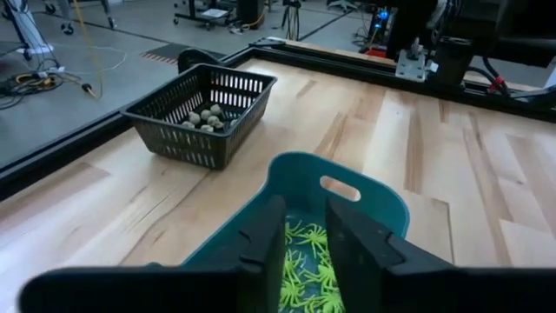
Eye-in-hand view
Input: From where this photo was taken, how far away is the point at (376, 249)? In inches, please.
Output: About 2.6 inches
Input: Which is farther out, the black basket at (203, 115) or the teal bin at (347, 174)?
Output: The black basket
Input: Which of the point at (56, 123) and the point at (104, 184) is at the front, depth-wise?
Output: The point at (104, 184)
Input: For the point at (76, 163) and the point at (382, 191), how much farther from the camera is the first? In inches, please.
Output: About 3.3 inches
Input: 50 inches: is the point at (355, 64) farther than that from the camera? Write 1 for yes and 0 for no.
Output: 0
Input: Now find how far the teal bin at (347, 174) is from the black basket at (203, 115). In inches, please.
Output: About 8.5 inches
